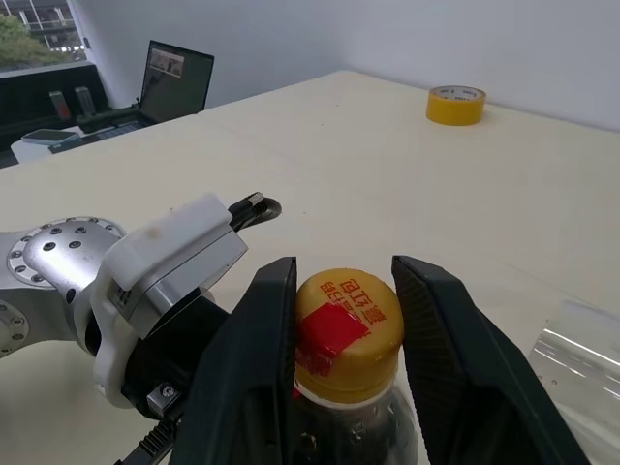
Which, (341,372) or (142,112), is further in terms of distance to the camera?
(142,112)

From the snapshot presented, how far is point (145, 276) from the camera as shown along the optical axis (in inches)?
4.60

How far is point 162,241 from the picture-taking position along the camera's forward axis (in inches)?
4.66

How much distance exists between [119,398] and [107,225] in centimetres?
9.6

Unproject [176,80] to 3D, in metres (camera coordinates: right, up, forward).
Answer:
(-0.347, 0.413, 1.031)

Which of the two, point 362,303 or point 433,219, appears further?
point 433,219

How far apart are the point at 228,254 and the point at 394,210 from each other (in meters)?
0.325

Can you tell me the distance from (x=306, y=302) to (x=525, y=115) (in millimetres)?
707

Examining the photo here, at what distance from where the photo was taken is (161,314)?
0.119m

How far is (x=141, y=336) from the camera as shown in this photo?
0.132m

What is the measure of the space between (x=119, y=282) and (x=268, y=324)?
0.234 ft

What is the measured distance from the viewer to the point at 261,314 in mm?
71

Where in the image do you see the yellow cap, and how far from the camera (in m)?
(347, 312), 0.085 m

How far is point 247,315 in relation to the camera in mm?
72

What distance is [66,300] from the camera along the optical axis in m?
0.182

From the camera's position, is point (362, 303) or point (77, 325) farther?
point (77, 325)

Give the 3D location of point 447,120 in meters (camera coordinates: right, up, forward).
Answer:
(0.232, 0.183, 0.619)

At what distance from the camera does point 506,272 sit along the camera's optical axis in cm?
34.0
